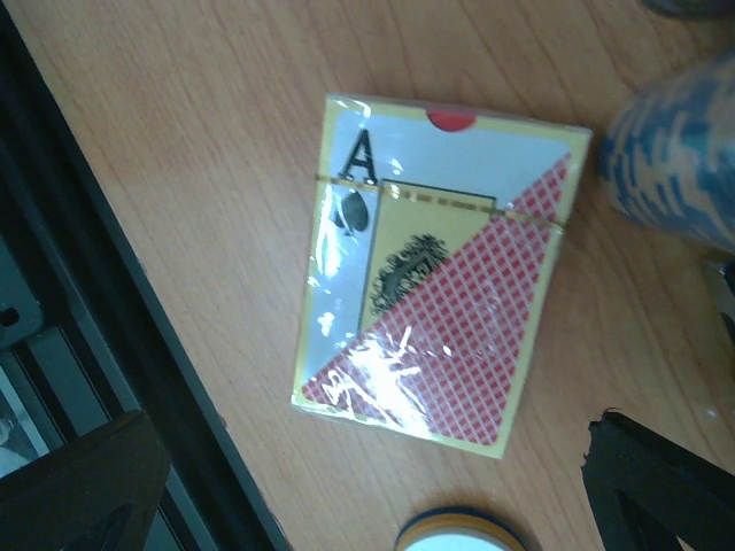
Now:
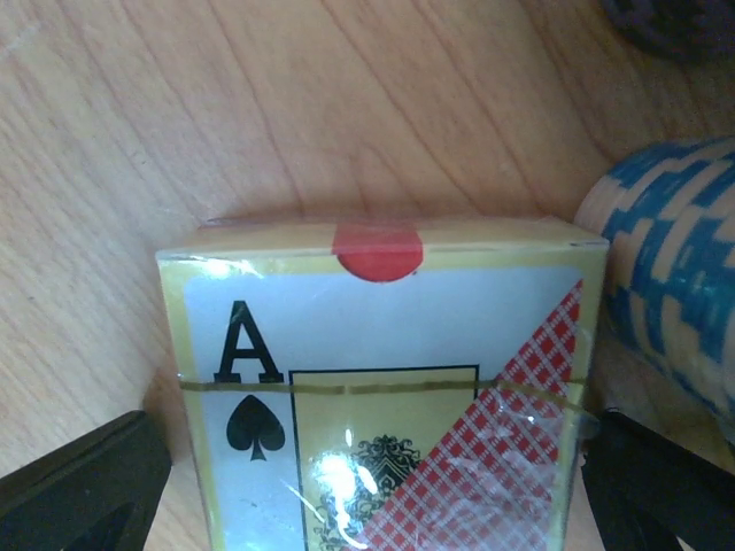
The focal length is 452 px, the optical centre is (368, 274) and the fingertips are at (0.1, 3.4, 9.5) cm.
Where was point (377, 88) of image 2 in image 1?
[475, 36]
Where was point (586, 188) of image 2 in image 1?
[613, 109]
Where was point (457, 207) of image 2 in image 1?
[518, 112]
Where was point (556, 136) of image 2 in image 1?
[594, 71]
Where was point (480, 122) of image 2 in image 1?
[541, 60]
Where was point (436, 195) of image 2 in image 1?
[506, 104]
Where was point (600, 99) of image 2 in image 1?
[626, 46]
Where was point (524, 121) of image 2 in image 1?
[572, 60]
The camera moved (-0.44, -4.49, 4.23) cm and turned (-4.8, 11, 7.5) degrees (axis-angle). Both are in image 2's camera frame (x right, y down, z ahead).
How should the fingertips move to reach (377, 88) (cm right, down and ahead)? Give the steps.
Same point in image 1: (475, 36)
Lens distortion: small
Corrected for the turn = (475, 36) rotated by (4.8, -11, -7.5) degrees = (354, -16)
Disparity in y = -16 - 88 = -104 px
Pixels from centre = -16 - 274 = -290 px
Depth = (focal length × move down - pixels from centre × move ahead) / disparity = (452 × (-4.49) - (-290) × 4.23) / (-104) = (-2029.48 - (-1226.7)) / (-104) = -802.78 / (-104) = 7.7 cm
Right of the camera = (x - centre x) × depth / focal length = (377 - 368) × 7.7 / 452 = 0.2 cm
Down from the camera = (y - centre y) × depth / focal length = (88 - 274) × 7.7 / 452 = -3.2 cm
From the fingertips = (right, down, depth) - fingertips = (0.2, -3.2, 7.7) - (0.1, 3.4, 9.5) = (0.1, -6.6, -1.8) cm
If I closed now, would that point be between the fingertips? no
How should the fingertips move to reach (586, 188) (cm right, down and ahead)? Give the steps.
Same point in image 1: (613, 109)
Lens distortion: small
Corrected for the turn = (613, 109) rotated by (4.8, -11, -7.5) degrees = (493, 55)
Disparity in y = 55 - 188 = -133 px
Pixels from centre = 55 - 274 = -219 px
Depth = (focal length × move down - pixels from centre × move ahead) / disparity = (452 × (-4.49) - (-219) × 4.23) / (-133) = (-2029.48 - (-926.37)) / (-133) = -1103.11 / (-133) = 8.3 cm
Right of the camera = (x - centre x) × depth / focal length = (586 - 368) × 8.3 / 452 = 4.0 cm
Down from the camera = (y - centre y) × depth / focal length = (188 - 274) × 8.3 / 452 = -1.6 cm
From the fingertips = (right, down, depth) - fingertips = (4.0, -1.6, 8.3) - (0.1, 3.4, 9.5) = (3.9, -5.0, -1.2) cm
If I closed now, would that point be between the fingertips? no
